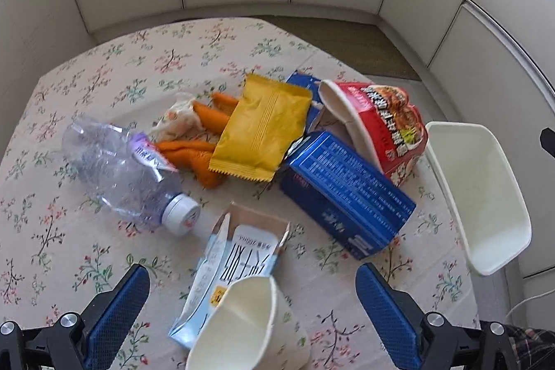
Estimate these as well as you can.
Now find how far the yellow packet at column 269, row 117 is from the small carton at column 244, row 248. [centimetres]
12.0 cm
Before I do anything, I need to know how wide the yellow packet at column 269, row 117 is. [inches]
2.4 in
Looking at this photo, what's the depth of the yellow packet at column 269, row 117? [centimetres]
22.8 cm
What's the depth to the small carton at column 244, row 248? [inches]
7.4 in
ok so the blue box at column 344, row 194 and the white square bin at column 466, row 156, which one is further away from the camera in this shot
the white square bin
